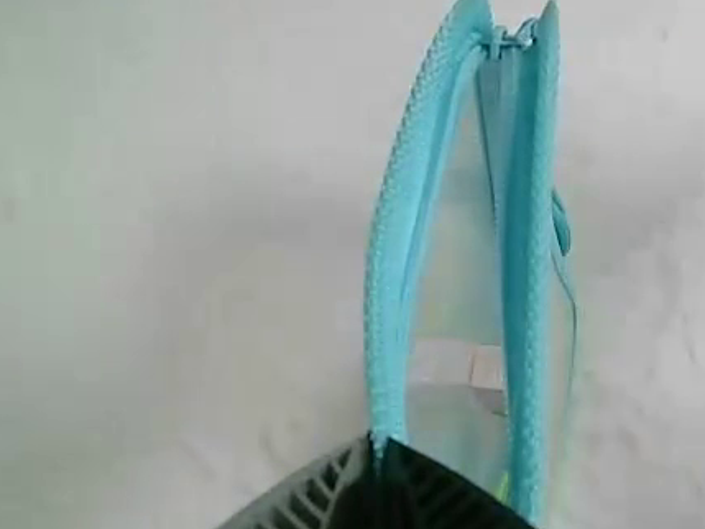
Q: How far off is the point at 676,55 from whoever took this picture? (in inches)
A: 13.6
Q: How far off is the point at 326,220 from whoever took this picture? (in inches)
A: 13.5
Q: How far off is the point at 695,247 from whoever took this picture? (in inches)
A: 12.5
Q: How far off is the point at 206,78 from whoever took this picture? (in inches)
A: 14.8
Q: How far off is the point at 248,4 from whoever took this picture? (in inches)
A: 15.0
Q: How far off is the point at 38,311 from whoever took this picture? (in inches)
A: 14.3
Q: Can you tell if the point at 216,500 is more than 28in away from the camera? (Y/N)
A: N
